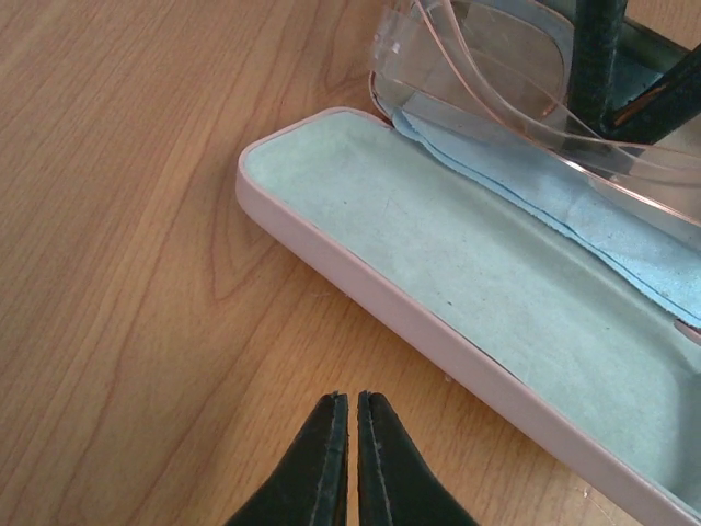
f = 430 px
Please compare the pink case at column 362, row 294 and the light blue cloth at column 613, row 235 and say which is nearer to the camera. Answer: Between the pink case at column 362, row 294 and the light blue cloth at column 613, row 235, the one more in the foreground is the pink case.
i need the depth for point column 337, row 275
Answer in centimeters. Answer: Point column 337, row 275 appears at a camera distance of 12.2 cm.
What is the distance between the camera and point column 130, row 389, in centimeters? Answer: Seen from the camera, point column 130, row 389 lies at a depth of 15.1 cm.
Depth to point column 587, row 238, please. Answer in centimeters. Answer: The distance from the camera to point column 587, row 238 is 14.4 cm.
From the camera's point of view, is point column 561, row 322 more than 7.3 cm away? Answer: Yes
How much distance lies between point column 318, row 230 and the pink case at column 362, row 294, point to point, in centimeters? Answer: Going straight from point column 318, row 230 to the pink case at column 362, row 294 covers 2.2 cm.
